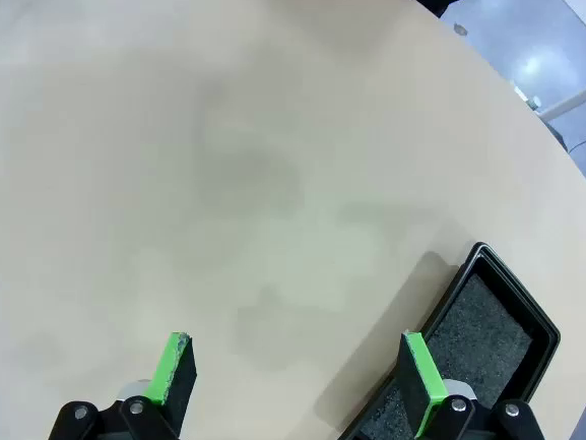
From the camera's point of view, is the surface at (401, 144) more than 0.1m away? Yes or no?
=> yes
How much farther off is the surface at (516, 97) than the black foam-lined tray at (485, 331)? Round it.
=> Approximately 0.07m.
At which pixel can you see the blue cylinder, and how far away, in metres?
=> I can't answer that: there isn't a blue cylinder in the photo.
Could you work out the distance between the surface at (241, 258) and the surface at (143, 57)? Round it.
=> About 0.18m.
